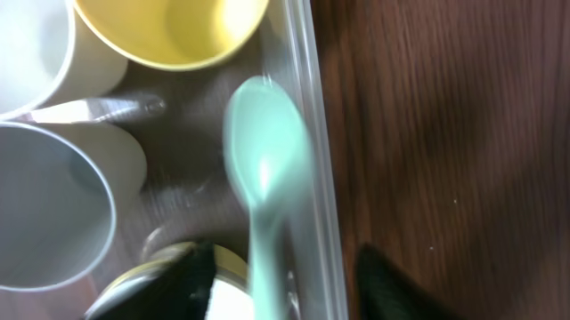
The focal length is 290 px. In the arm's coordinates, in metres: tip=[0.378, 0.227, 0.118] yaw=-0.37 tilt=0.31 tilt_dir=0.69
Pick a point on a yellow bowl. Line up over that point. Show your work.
Yellow bowl: pixel (176, 35)
Going straight down, the gripper lands at: (257, 177)
Gap right in the picture ~ -0.050 m
Gap up in the picture ~ 0.096 m
Picture right, in the arm's axes = (cos(yaw), sin(yaw)) = (cos(-0.37), sin(-0.37)) = (0.932, -0.362)
Picture up, in the arm's axes = (-sin(yaw), cos(yaw)) = (0.362, 0.932)
Move = gap right * picture right + gap up * picture up = -0.050 * (0.932, -0.362) + 0.096 * (0.362, 0.932) = (-0.012, 0.108) m
Goal = tip + move = (0.378, 0.227) + (-0.012, 0.108) = (0.366, 0.335) m
Length of the move = sqrt((-0.012)**2 + 0.108**2) = 0.109 m
Lined up before moving (within 0.02 m)? 0.109 >= 0.02, so no
